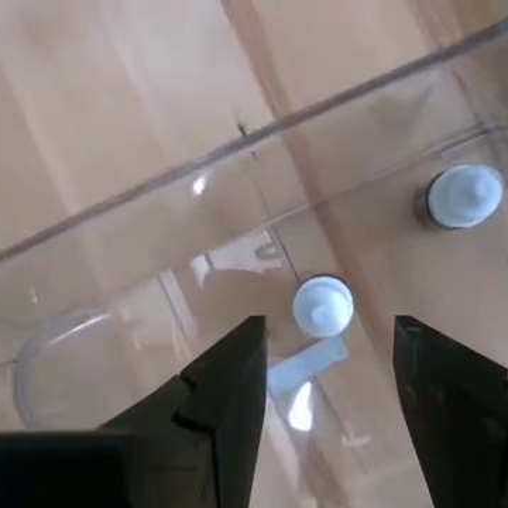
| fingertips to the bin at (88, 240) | 113 millimeters. |
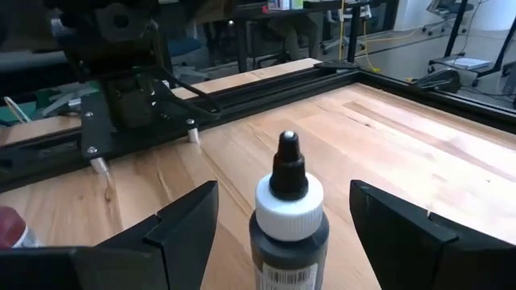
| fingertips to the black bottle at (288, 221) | 17 millimeters. |
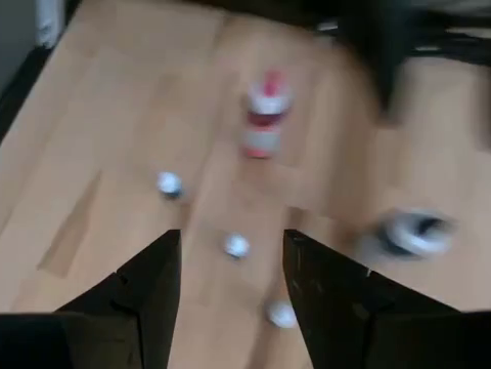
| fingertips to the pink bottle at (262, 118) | 181 millimeters. |
